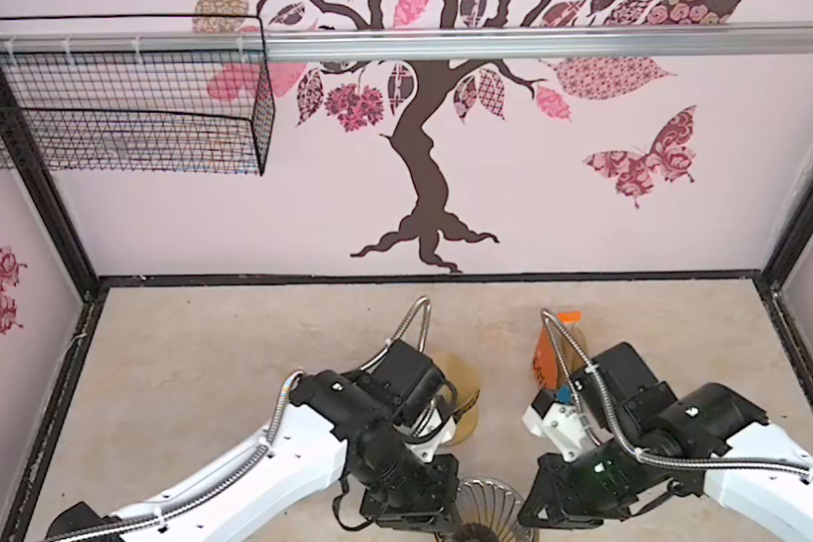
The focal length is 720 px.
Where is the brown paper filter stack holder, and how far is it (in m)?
(554, 361), 1.013 m
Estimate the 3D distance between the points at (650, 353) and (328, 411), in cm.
71.1
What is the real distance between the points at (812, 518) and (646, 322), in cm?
71.6
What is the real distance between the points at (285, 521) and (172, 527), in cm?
49.4
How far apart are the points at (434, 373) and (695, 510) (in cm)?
49.8
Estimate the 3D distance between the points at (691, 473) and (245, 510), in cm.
34.6
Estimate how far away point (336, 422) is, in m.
0.58
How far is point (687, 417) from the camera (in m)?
0.57
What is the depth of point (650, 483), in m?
0.66
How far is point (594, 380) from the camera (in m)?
0.64
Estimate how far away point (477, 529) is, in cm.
82.0
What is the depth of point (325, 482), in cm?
57.8
